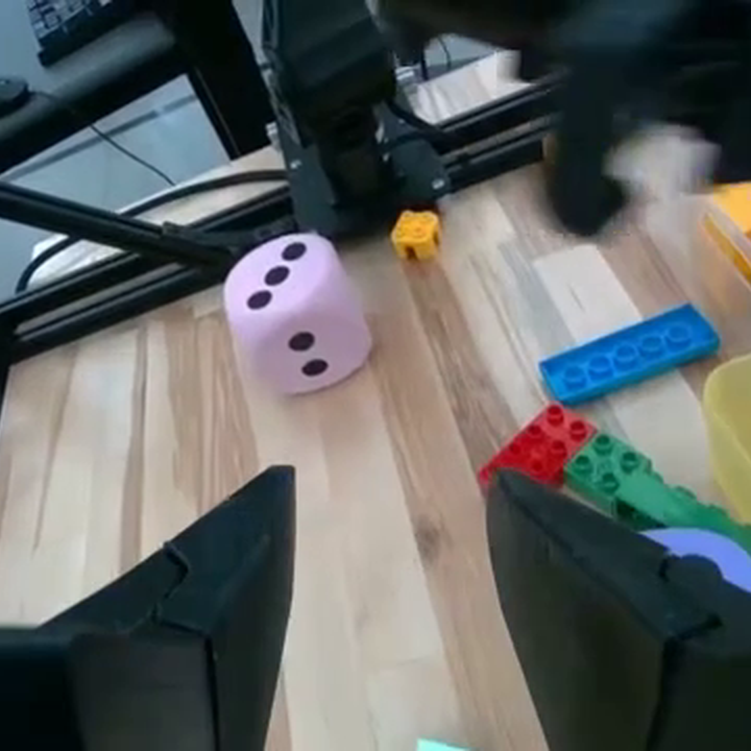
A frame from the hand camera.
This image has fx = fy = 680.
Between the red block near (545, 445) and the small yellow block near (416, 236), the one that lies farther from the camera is the small yellow block.
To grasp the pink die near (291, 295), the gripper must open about 8 cm.
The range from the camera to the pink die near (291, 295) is 42 cm.
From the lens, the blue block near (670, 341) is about 39 cm away.
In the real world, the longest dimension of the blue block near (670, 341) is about 10 cm.
